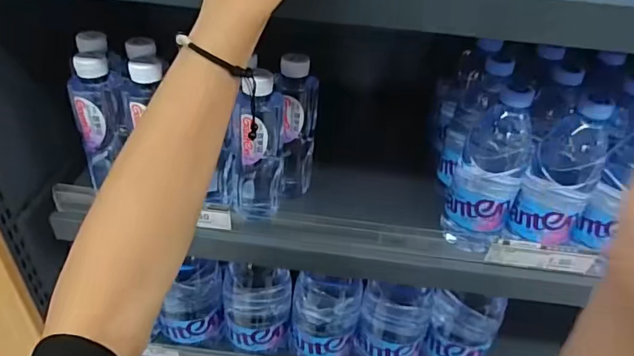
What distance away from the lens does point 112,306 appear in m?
0.30

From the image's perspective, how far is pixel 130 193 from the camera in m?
0.30

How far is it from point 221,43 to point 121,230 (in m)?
0.13

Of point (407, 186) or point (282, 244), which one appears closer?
point (282, 244)

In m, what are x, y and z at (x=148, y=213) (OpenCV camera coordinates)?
(-0.108, 0.023, 0.307)

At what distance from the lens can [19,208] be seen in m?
0.56

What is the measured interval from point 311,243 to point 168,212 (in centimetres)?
27.7

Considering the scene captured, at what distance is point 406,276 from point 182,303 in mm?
335

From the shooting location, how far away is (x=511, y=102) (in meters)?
0.48

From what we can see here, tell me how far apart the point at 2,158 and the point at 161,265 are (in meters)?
0.33

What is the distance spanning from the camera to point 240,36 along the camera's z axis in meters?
0.30

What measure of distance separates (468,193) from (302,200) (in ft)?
0.68

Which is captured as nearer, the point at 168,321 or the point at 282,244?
the point at 282,244

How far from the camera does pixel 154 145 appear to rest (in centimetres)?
30.5

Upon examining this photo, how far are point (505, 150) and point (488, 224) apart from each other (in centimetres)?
8.6

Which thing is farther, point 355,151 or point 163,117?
point 355,151

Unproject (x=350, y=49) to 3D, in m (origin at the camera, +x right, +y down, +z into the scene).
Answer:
(0.055, -0.214, 0.798)

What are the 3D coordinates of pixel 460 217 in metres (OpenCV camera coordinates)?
(0.161, 0.044, 0.541)

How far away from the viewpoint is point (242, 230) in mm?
568

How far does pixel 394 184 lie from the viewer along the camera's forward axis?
2.479 ft

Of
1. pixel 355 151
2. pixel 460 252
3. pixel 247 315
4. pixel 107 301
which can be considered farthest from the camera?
pixel 355 151

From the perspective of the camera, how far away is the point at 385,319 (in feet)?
2.28

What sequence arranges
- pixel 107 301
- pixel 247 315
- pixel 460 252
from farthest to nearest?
pixel 247 315, pixel 460 252, pixel 107 301
